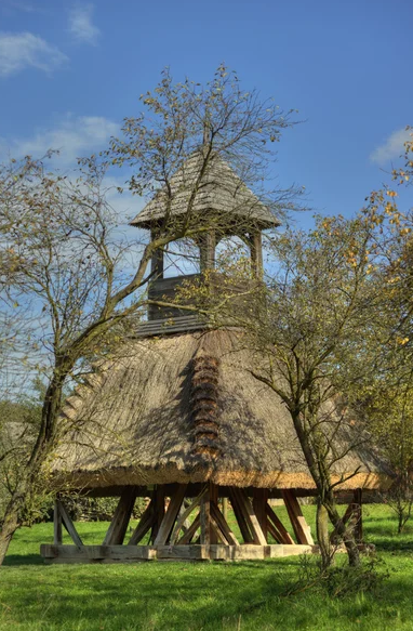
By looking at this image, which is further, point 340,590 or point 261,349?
point 261,349

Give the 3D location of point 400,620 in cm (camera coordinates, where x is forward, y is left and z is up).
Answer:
(841, -212, -333)

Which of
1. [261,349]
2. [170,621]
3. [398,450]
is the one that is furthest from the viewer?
[398,450]

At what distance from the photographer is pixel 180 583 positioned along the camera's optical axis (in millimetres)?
13305

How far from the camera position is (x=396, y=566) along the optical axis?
1433 cm

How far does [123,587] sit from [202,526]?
20.7ft

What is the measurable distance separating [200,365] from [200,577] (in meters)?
7.46

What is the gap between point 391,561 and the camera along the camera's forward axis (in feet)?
52.5

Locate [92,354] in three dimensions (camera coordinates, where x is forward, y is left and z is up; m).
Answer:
(12.60, 1.86, -0.64)

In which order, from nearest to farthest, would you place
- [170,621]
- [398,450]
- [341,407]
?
[170,621] → [341,407] → [398,450]

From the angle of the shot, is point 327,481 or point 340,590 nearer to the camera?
point 340,590

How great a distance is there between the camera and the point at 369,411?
22896 millimetres

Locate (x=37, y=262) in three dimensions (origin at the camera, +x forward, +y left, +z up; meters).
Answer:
(11.62, 2.55, 0.80)

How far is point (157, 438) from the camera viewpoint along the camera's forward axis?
65.0 feet

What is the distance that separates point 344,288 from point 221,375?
6319 mm

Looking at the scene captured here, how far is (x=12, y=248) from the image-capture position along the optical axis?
11.2 metres

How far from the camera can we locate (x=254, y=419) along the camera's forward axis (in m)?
20.7

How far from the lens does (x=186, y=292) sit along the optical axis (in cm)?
1911

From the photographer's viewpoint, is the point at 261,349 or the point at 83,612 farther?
the point at 261,349

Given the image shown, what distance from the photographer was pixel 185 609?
1007cm

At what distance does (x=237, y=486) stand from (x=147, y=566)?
324 centimetres

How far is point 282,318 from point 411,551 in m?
8.29

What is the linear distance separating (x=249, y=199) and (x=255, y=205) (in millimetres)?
234
